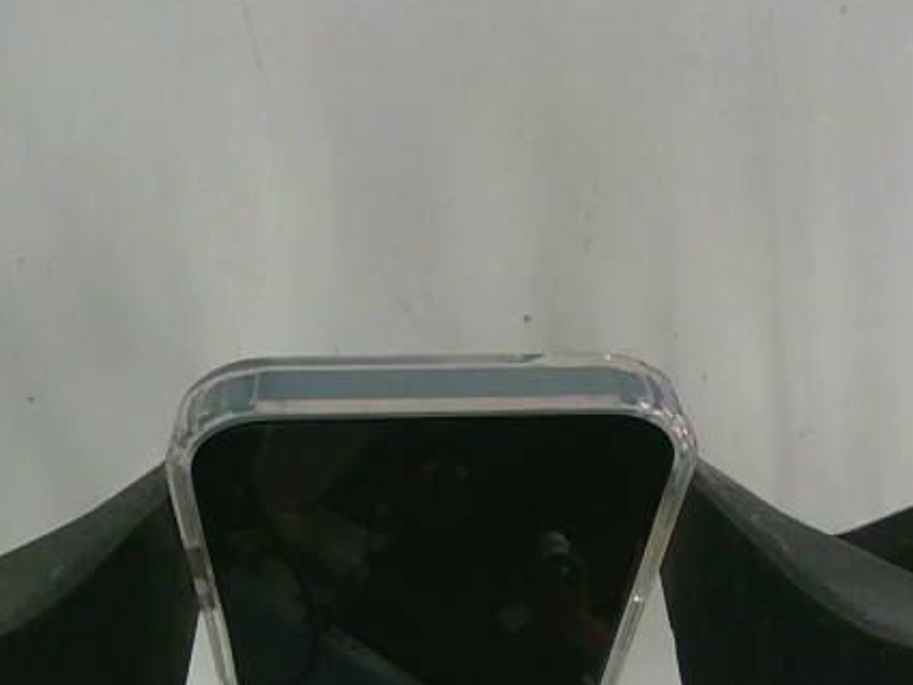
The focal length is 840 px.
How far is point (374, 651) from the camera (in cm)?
13.8
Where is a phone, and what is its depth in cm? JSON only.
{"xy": [426, 540], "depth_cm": 12.5}
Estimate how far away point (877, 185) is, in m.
0.634
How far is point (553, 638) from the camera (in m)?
0.140
